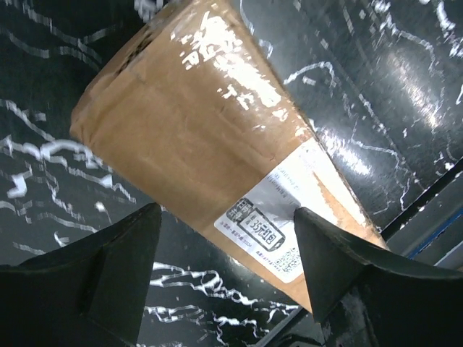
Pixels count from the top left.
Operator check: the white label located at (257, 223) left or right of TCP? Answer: right
